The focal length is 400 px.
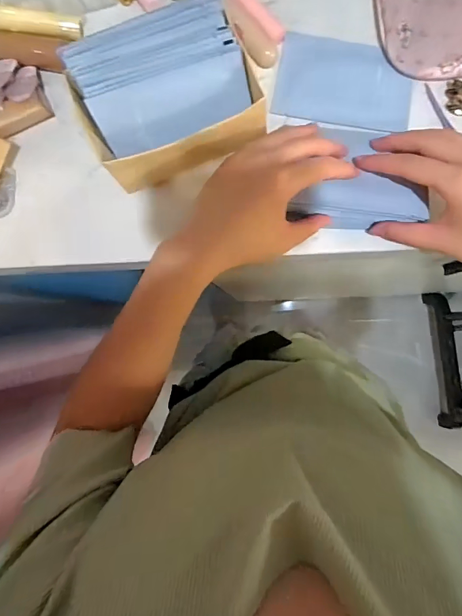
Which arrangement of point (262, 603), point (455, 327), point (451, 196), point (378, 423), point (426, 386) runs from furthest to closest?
1. point (426, 386)
2. point (455, 327)
3. point (378, 423)
4. point (451, 196)
5. point (262, 603)

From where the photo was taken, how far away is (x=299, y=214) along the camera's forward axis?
1.053 ft

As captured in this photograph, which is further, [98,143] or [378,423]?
[378,423]

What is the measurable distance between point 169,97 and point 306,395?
11.83 inches

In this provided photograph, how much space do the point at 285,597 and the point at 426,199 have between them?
27.2cm

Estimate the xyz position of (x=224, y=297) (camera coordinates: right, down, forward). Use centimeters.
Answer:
(-1.7, -4.2, 139.8)

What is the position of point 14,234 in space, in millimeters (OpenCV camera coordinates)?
(-187, -65, 354)

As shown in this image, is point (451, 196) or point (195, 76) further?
point (195, 76)

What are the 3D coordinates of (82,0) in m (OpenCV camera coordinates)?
(-0.136, -0.283, 0.349)

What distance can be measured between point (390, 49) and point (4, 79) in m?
0.323

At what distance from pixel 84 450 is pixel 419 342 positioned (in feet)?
4.622

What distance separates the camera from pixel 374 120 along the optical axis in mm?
323

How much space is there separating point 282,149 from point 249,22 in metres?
0.142

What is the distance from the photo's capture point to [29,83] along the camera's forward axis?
326mm

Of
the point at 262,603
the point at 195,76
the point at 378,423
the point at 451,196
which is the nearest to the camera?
the point at 262,603

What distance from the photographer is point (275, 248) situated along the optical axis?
290mm

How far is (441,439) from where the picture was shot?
1.423 metres

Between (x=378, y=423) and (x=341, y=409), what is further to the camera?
(x=341, y=409)

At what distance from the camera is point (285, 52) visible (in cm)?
33.2

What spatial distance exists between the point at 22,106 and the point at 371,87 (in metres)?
0.297

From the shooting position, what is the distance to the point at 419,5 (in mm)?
271

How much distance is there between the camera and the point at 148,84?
28.5cm

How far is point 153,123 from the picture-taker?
30.1cm
